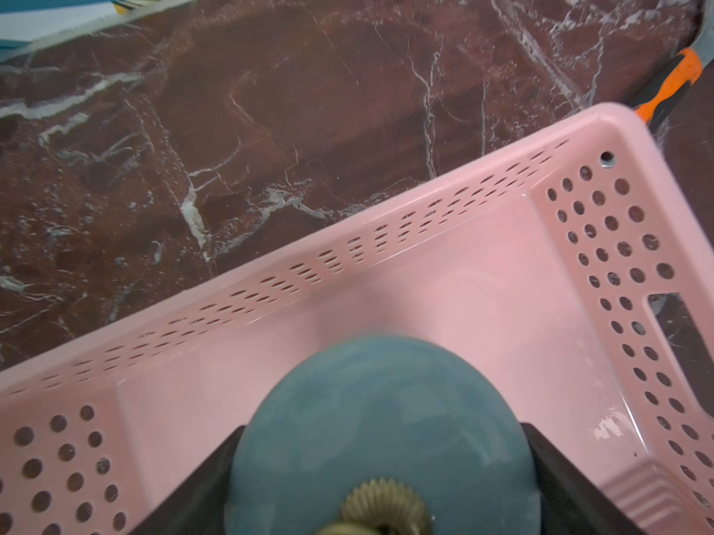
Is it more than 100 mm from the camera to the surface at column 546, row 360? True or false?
True.

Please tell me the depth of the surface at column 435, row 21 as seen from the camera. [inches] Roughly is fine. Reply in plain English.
The camera sees the surface at column 435, row 21 at a depth of 9 in.

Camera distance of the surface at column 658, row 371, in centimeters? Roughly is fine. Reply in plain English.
The camera is separated from the surface at column 658, row 371 by 16 cm.

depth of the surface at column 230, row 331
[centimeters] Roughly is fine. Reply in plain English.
From the viewpoint of this photo, the surface at column 230, row 331 is 21 cm away.

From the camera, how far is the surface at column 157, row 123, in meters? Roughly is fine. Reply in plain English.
The surface at column 157, row 123 lies at roughly 0.24 m from the camera.

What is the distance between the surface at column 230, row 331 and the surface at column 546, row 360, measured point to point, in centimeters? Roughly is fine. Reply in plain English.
As the crow flies, the surface at column 230, row 331 to the surface at column 546, row 360 is 22 cm.

